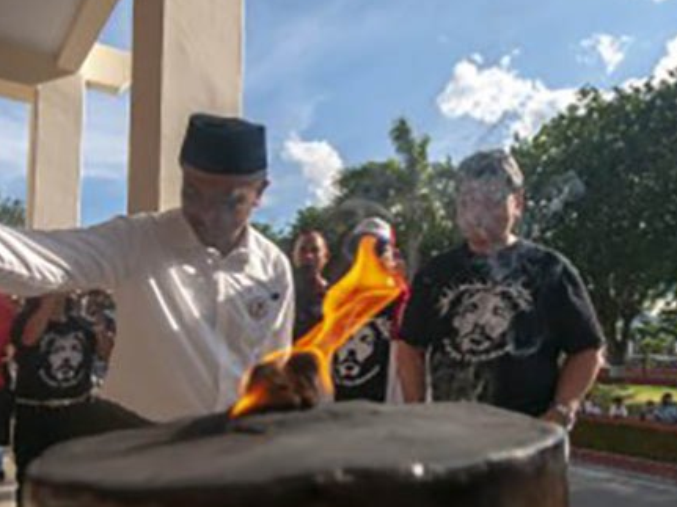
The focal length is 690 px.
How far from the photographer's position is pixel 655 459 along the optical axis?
11.8 meters

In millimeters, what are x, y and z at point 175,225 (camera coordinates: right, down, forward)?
(-544, -92, 2275)

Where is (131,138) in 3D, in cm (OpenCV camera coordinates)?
(-127, -70, 420)

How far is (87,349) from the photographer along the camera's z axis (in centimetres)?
400

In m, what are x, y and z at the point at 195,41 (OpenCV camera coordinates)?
(-0.84, -1.24, 4.07)

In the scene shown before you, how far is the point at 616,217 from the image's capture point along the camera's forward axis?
69.5ft

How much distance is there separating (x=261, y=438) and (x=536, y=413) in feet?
5.60

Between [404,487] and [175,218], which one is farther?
[175,218]

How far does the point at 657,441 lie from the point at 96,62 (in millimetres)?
10787

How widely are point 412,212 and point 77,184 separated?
78.2ft

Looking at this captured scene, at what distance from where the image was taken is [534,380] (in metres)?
2.57

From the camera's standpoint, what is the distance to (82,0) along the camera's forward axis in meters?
7.49

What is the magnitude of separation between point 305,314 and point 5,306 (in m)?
1.70

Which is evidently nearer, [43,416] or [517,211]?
[517,211]

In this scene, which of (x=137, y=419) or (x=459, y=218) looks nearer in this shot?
(x=137, y=419)

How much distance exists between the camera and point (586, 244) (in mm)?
21634

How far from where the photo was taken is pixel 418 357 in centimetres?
287

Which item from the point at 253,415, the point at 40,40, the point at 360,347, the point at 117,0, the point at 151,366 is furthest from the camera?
the point at 40,40

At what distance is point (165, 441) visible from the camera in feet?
3.99

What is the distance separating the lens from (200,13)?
4109 mm

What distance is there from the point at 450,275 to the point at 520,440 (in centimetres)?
170

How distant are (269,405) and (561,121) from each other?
83.5 ft

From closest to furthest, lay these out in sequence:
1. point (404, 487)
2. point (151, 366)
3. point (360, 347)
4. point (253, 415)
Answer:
point (404, 487)
point (253, 415)
point (151, 366)
point (360, 347)
